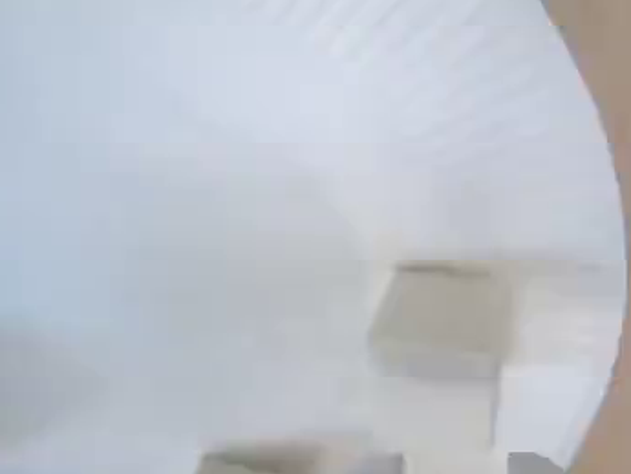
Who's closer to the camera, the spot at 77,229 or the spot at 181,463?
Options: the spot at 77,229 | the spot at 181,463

the spot at 77,229

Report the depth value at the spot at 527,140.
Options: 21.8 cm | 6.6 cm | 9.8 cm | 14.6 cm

14.6 cm

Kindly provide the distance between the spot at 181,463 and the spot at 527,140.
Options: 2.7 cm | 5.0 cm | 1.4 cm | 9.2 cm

9.2 cm

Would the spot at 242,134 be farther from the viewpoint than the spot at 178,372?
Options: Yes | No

No

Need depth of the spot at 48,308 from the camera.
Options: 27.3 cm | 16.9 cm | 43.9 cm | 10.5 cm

16.9 cm

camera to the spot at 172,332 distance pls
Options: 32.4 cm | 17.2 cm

17.2 cm

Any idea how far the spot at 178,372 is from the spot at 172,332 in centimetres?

0.9 cm

